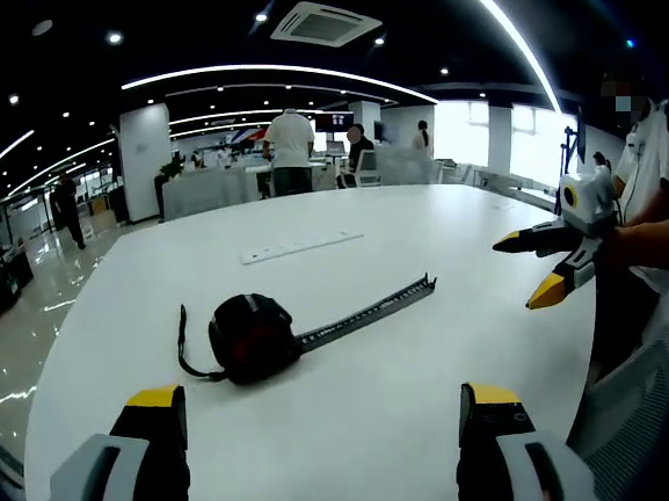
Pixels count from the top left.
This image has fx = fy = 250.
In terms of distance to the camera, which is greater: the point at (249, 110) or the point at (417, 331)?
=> the point at (249, 110)
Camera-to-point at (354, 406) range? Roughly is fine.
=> 0.20 m
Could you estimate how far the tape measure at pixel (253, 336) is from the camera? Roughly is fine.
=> 0.21 m
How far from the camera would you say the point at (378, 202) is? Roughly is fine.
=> 0.98 m
